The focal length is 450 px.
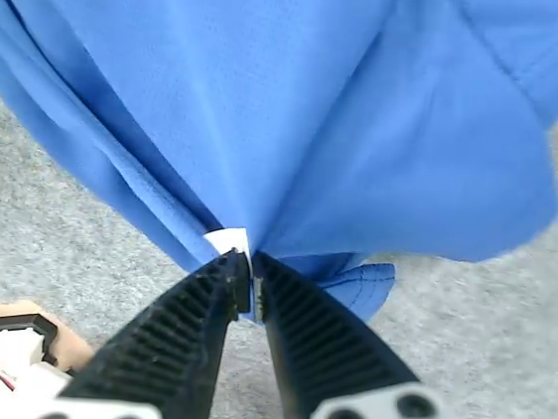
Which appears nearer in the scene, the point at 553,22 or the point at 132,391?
the point at 132,391

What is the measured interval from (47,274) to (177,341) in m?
0.167

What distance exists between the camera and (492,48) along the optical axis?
0.491 feet

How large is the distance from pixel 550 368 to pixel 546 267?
6.7cm

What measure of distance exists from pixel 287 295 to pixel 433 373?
0.165 metres

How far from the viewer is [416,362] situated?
0.239m

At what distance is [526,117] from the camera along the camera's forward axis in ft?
0.502

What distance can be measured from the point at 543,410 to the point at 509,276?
0.102 metres

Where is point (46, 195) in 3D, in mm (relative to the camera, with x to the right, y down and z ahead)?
(-106, -7, 206)

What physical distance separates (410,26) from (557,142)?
2.93 inches

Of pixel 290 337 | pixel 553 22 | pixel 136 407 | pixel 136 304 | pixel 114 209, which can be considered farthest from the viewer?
pixel 136 304

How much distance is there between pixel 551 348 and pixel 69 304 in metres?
0.246

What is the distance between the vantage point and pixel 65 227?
0.704 ft

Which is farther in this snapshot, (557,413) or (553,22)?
(557,413)

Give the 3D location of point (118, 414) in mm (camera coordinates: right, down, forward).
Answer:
(-26, 33, 75)

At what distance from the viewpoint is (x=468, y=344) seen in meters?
0.228

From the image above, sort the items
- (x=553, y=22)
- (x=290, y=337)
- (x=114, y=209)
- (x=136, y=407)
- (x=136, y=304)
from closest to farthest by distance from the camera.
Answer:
(x=136, y=407) < (x=290, y=337) < (x=553, y=22) < (x=114, y=209) < (x=136, y=304)

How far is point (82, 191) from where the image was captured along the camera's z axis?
0.203m

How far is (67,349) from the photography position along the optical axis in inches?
10.24

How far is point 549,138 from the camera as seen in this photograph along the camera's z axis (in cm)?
16.6

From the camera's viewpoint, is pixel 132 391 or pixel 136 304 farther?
pixel 136 304

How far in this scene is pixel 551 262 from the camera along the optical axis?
0.196 metres

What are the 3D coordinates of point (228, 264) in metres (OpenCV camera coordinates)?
(-0.014, 0.015, 0.126)
